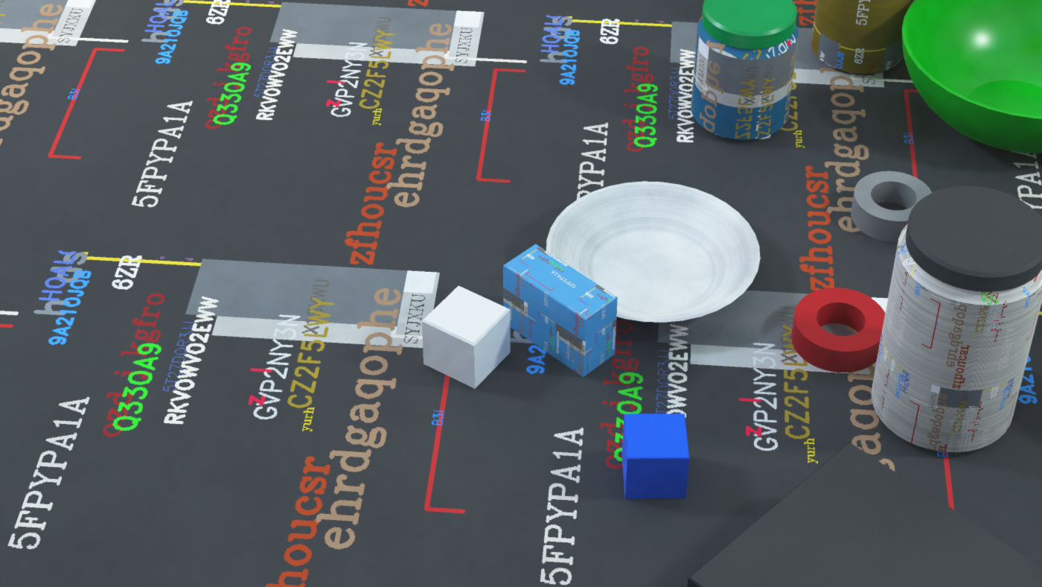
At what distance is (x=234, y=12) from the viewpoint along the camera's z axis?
153.9 cm

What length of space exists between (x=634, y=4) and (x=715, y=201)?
11.04 inches

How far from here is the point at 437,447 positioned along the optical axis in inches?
46.82

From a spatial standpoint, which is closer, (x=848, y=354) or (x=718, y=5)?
(x=848, y=354)

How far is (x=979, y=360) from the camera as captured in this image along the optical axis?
1.126m

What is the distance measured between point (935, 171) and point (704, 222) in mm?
189

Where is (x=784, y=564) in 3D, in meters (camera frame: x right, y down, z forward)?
(0.145, 0.149, 1.056)

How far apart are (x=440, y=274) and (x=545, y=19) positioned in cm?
31.4

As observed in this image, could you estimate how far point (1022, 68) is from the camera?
1474 millimetres

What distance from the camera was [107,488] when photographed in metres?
1.163

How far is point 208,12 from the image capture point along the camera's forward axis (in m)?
1.539

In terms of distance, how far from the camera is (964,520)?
108.0 centimetres

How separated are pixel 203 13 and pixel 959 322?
27.87 inches

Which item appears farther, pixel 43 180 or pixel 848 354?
pixel 43 180

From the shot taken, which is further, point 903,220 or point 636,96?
point 636,96

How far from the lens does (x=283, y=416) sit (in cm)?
120.9

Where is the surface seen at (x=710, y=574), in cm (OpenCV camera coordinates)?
(10.4, 15.4, 105.1)
